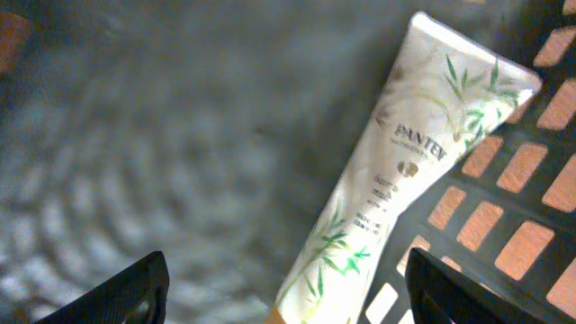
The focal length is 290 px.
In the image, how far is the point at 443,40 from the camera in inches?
6.22

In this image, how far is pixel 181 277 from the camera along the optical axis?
18.3 cm

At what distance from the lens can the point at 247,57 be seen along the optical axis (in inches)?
6.30

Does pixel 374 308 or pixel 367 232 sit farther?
pixel 374 308

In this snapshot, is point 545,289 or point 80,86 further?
point 80,86

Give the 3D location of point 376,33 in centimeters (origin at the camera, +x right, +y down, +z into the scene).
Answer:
(5.0, -7.4, 16.6)

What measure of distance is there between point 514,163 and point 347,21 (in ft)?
0.38

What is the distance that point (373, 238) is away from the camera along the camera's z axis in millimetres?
149

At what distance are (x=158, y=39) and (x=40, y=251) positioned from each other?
14.0 cm

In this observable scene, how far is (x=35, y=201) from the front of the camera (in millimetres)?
161

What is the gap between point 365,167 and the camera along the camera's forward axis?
155 mm

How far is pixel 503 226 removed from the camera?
0.14 meters

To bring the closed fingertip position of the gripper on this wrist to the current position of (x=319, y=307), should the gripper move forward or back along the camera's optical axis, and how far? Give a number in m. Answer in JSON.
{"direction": "forward", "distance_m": 0.055}

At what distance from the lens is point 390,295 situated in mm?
176

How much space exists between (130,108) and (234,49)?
65 mm

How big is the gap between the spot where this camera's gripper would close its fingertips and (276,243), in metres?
0.09

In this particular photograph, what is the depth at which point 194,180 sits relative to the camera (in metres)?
0.17

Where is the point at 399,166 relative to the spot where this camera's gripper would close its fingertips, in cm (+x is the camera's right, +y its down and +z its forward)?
(5.6, -3.2, 5.2)

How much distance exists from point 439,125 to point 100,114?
0.18 metres

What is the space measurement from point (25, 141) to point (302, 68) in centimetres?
15.4

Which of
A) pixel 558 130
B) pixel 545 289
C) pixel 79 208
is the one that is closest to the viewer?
pixel 545 289

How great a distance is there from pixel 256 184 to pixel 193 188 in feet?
0.12

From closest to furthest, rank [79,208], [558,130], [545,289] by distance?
[545,289]
[558,130]
[79,208]

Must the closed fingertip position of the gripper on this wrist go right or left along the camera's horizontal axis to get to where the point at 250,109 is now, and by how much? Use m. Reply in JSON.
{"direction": "left", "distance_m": 0.021}

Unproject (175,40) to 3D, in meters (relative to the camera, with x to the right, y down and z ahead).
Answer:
(-0.060, -0.065, 0.153)

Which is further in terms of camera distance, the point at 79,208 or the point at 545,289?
the point at 79,208

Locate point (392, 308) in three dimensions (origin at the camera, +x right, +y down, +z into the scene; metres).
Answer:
(0.062, 0.087, 0.173)
